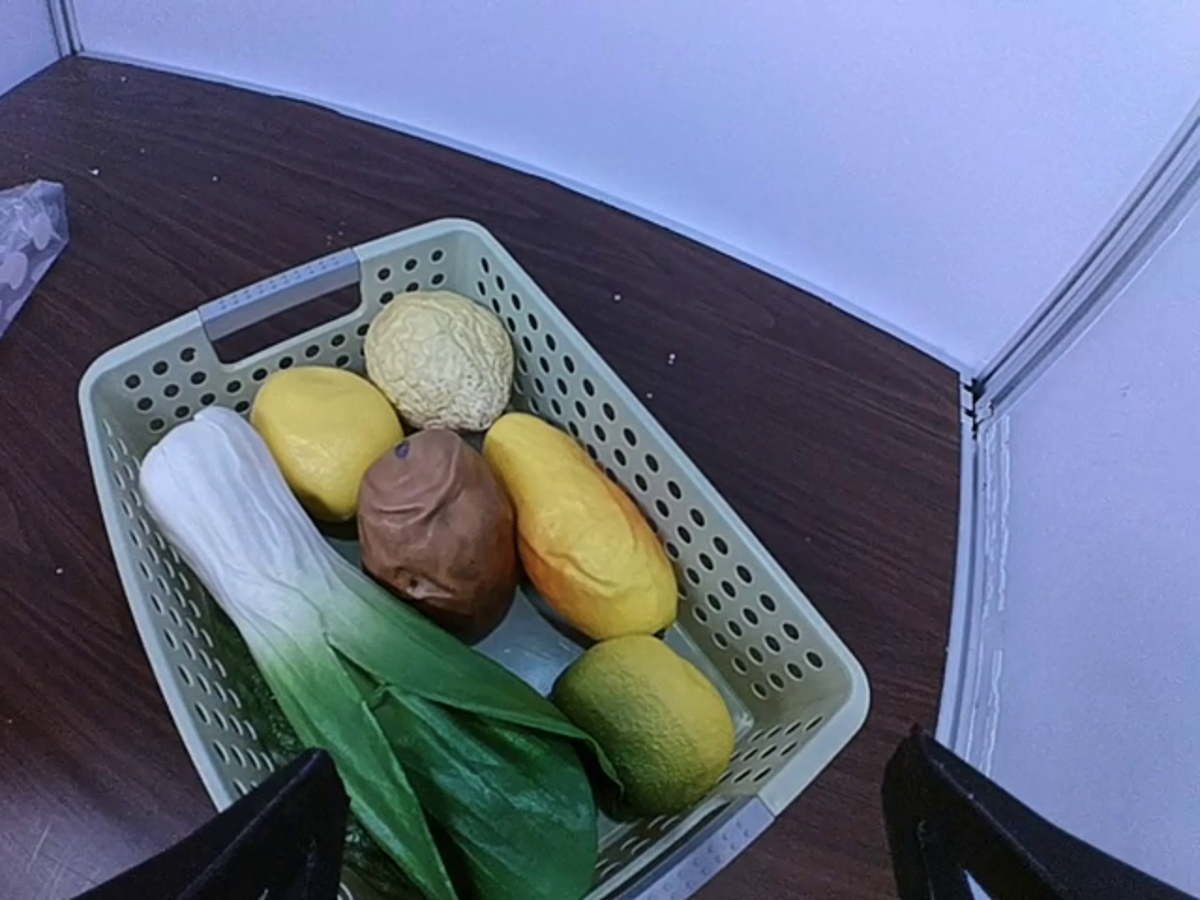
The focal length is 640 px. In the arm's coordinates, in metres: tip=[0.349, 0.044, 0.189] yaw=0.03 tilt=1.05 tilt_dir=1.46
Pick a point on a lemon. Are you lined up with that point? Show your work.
Lemon: pixel (660, 720)
Where the gripper would land, going straight down: (547, 813)
Offset right in the image ~ 0.038 m
Offset up in the image ~ 0.032 m
Image right, in the arm's axes = (cos(yaw), sin(yaw)) = (cos(0.03), sin(0.03)) = (1.000, 0.030)
Image up, in the arm's axes = (-sin(yaw), cos(yaw)) = (-0.030, 1.000)
Move = offset right * image right + offset up * image up = 0.038 * (1.000, 0.030) + 0.032 * (-0.030, 1.000) = (0.037, 0.033) m
Target = tip + move = (0.349, 0.044) + (0.037, 0.033) = (0.386, 0.077) m
Distance to move = sqrt(0.037**2 + 0.033**2) = 0.050 m
Lined up (within 0.02 m)? 0.050 >= 0.02, so no
